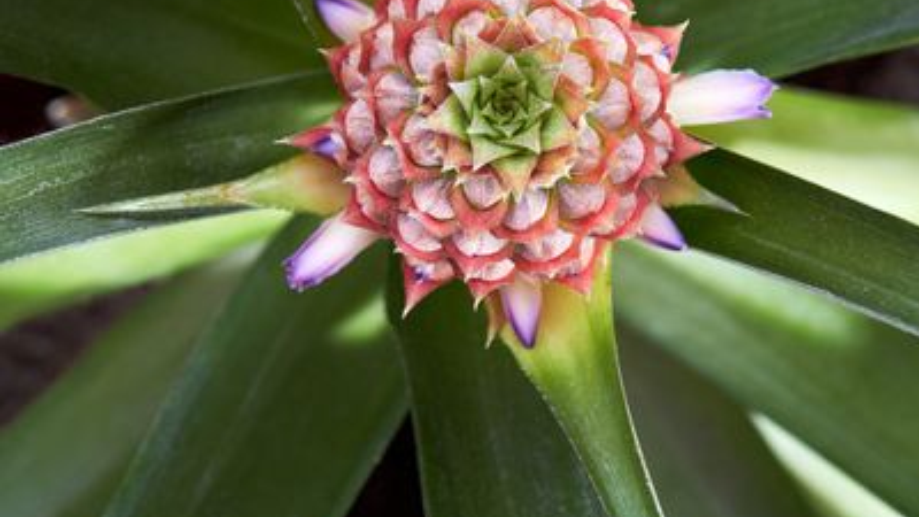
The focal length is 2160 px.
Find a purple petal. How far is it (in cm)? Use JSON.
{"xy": [720, 97], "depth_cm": 39.5}
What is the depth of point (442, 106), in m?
0.37
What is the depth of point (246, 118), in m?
0.42
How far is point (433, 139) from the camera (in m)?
0.37
